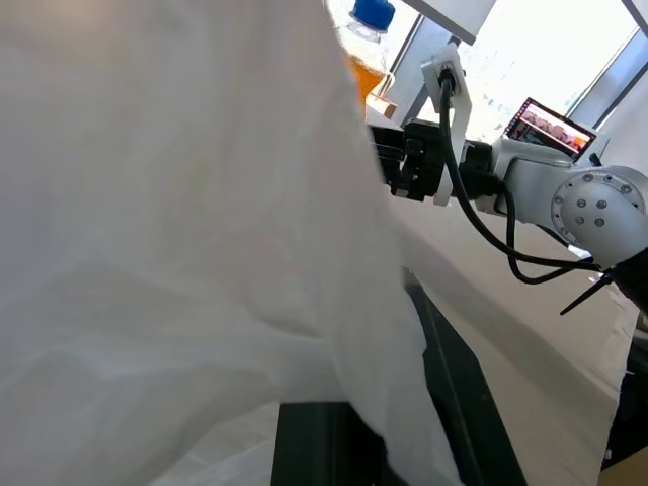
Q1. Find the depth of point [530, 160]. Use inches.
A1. roughly 11.3 inches

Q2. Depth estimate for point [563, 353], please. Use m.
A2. roughly 0.328 metres

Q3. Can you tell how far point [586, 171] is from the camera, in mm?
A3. roughly 265 millimetres

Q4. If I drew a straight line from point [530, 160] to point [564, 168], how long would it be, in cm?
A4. roughly 2.3 centimetres

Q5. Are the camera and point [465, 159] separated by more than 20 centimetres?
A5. yes

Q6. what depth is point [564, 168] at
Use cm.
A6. roughly 27.5 centimetres

